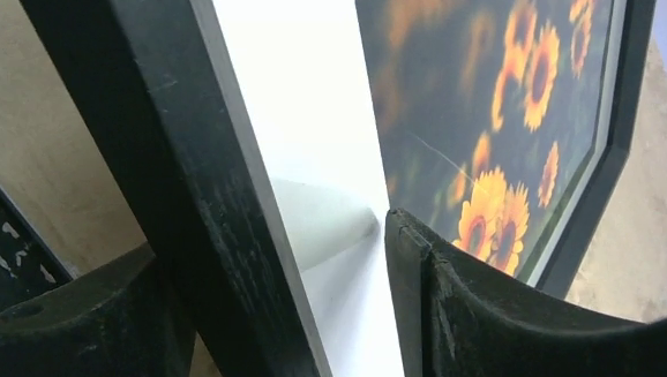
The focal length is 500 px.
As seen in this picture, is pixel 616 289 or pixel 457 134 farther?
pixel 616 289

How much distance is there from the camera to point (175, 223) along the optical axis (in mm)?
84

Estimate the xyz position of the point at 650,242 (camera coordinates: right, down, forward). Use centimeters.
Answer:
(34.7, 5.9, 57.2)

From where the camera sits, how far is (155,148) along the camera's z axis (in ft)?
0.24

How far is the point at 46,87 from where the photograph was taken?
189 millimetres

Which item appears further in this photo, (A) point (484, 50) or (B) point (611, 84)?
(B) point (611, 84)

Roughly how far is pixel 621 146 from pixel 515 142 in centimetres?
29.6

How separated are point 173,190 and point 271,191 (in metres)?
0.03

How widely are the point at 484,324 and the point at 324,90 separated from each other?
6.4 centimetres

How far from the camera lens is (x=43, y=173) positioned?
186 millimetres

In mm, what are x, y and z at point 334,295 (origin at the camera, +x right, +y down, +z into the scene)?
(0, 29, 137)

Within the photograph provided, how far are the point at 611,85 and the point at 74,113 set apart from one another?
41.3cm

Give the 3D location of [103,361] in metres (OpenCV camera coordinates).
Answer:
(-0.032, 0.024, 0.069)

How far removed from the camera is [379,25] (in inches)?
5.01

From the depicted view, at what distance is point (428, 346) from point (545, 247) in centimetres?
29.6

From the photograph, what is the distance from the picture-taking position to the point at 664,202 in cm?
61.4

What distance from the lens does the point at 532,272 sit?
35.3 cm

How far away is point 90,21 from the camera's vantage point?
6.2 cm

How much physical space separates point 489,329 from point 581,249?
38.5 cm

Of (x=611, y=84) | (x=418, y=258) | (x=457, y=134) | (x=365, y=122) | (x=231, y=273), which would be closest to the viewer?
(x=231, y=273)

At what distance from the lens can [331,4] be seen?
0.360 feet

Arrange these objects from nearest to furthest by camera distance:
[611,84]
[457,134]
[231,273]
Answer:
1. [231,273]
2. [457,134]
3. [611,84]

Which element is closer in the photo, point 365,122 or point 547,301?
point 547,301
